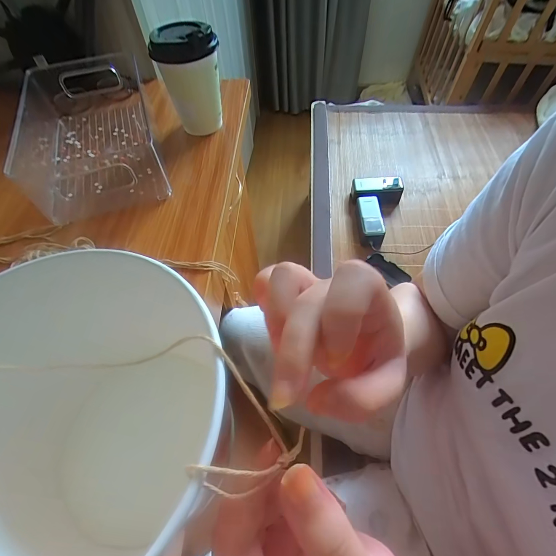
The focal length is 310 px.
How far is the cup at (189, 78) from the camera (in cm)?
43.8
